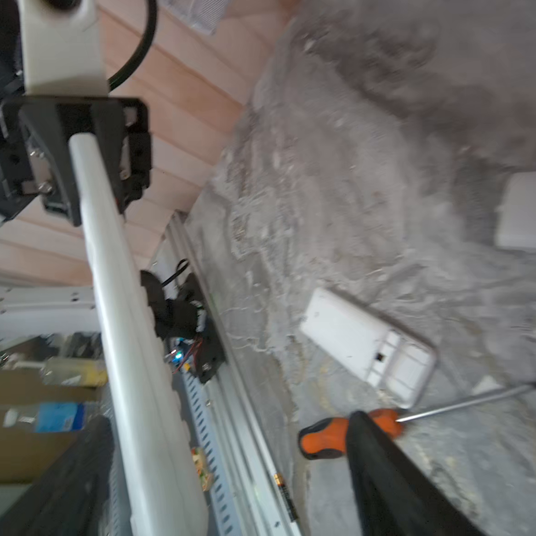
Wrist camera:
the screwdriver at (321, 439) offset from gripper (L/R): 9.0 cm right.
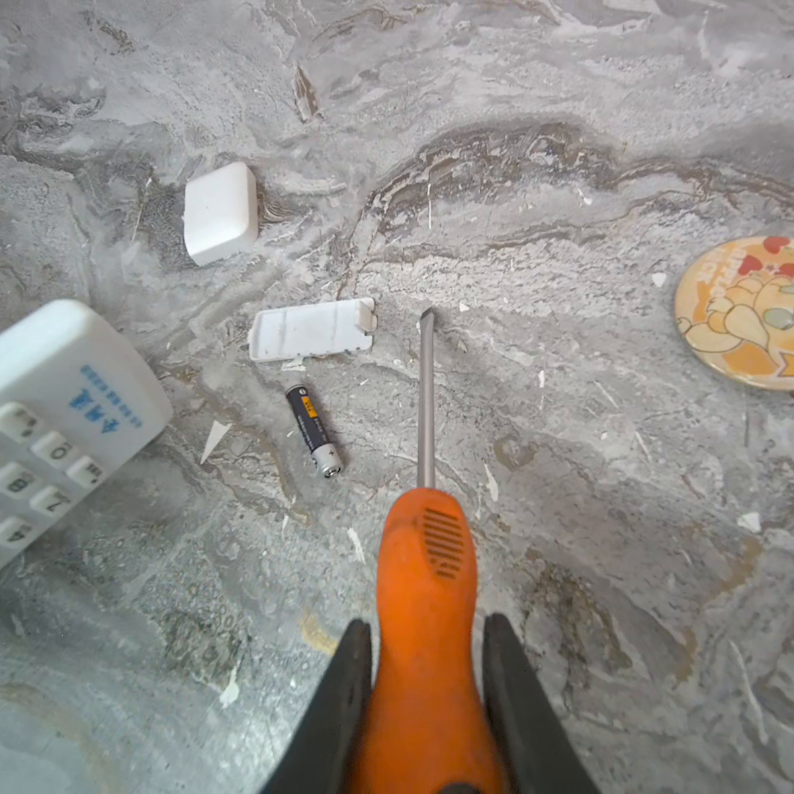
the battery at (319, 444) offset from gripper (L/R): 3.8 cm left.
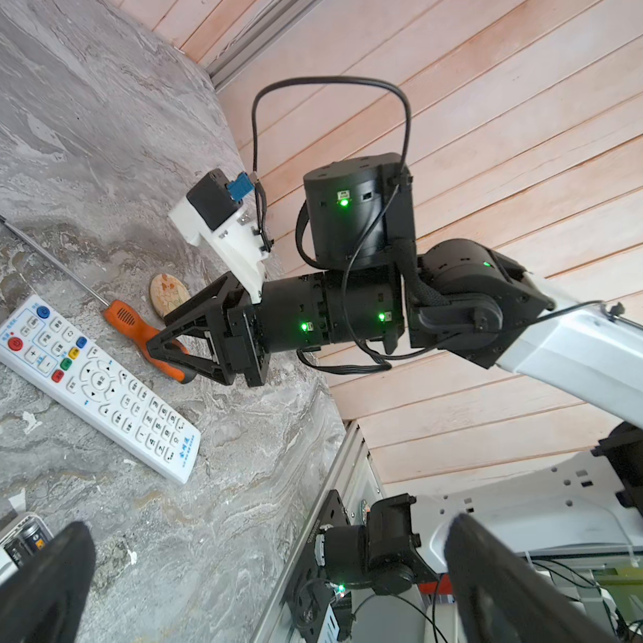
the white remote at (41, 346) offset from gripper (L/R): 15.5 cm left.
